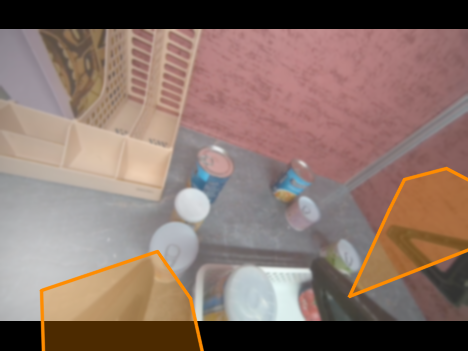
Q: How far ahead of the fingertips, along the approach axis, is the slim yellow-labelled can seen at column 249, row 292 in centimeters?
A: 4.9 cm
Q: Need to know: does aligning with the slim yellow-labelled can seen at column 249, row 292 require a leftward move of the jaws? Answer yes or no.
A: no
